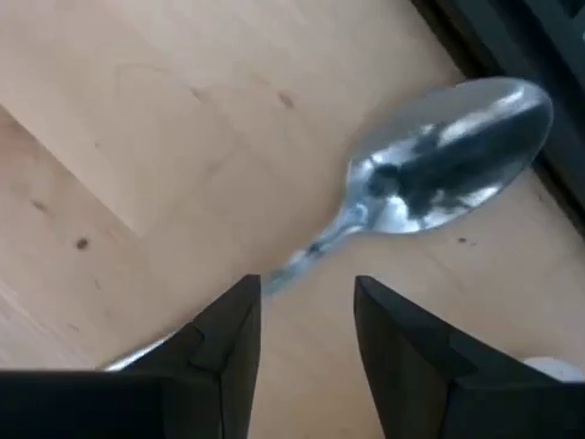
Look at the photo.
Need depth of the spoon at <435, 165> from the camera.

10.4 cm

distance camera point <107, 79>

11.0 cm

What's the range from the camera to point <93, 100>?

11.1 cm

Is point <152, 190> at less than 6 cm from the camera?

no

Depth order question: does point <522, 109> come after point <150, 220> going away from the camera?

no

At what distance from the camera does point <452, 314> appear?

13.3 cm

